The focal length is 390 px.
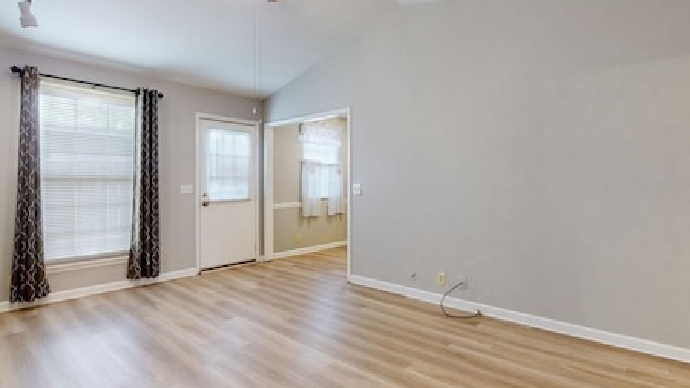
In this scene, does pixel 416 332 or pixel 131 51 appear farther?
pixel 131 51

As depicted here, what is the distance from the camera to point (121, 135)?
4.29 m

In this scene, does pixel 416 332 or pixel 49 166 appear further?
pixel 49 166

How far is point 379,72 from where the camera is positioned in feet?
14.3

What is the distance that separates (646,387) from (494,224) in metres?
1.53

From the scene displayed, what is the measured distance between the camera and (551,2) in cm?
322

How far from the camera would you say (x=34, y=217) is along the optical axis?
138 inches

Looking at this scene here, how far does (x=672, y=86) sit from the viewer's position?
2.71 meters

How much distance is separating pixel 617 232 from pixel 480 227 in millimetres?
1004

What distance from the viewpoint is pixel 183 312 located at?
137 inches

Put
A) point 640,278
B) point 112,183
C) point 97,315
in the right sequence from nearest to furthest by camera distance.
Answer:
point 640,278
point 97,315
point 112,183

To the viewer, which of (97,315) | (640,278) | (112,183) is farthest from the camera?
(112,183)

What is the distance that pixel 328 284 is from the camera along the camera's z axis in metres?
4.53

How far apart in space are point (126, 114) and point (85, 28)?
1078mm

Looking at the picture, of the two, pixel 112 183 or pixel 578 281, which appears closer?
pixel 578 281

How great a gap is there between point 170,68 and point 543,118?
3.88 meters

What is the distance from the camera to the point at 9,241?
137 inches

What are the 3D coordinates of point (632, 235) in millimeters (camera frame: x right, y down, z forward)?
(2037, 304, 2831)

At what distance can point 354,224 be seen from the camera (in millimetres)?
4590

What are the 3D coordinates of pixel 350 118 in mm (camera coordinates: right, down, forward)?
(49, -875, 4630)

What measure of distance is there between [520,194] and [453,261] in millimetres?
885

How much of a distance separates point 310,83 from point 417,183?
2083mm

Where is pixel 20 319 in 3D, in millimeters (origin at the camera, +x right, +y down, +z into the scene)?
(-2871, 1115, 3220)
